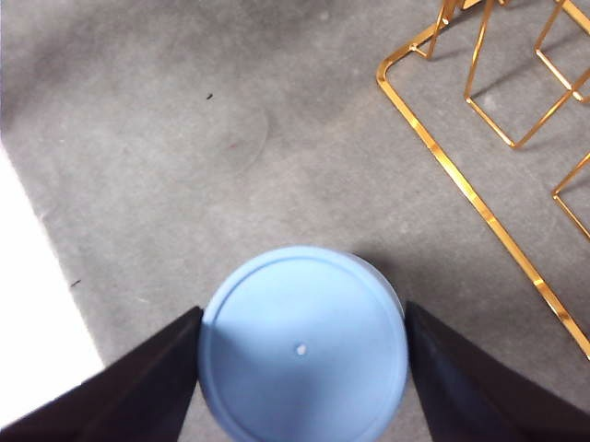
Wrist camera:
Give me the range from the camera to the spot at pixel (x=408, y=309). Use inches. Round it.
5 inches
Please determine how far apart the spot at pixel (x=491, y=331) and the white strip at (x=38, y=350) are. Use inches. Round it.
11 inches
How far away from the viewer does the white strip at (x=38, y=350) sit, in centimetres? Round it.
28 centimetres
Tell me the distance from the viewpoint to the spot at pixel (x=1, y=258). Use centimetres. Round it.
30 centimetres
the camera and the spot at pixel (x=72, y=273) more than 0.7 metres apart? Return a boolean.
false
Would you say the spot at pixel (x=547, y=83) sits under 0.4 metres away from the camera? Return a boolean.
true
